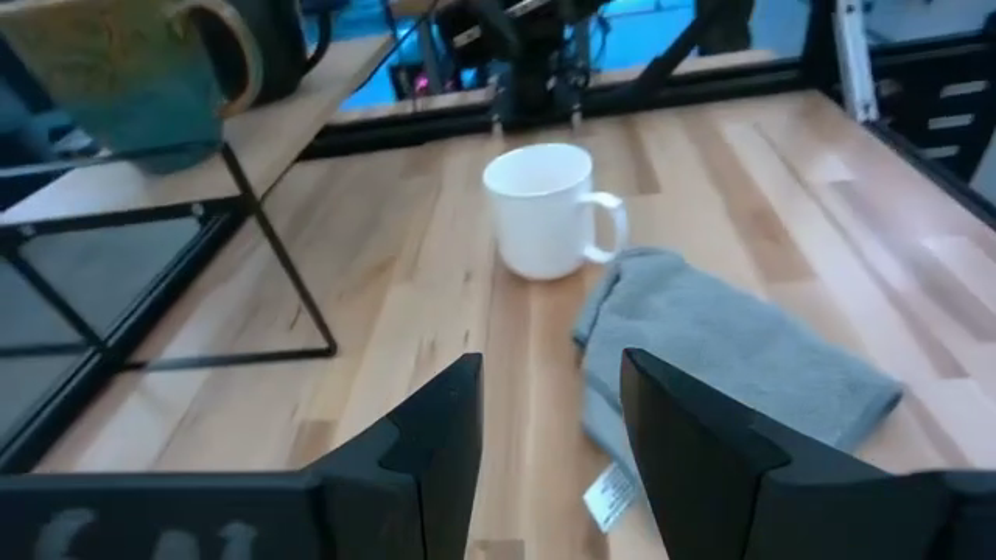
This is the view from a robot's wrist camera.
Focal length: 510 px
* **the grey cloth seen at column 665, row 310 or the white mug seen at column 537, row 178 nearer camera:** grey cloth
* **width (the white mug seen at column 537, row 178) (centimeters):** 9
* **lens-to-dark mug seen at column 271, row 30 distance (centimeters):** 42
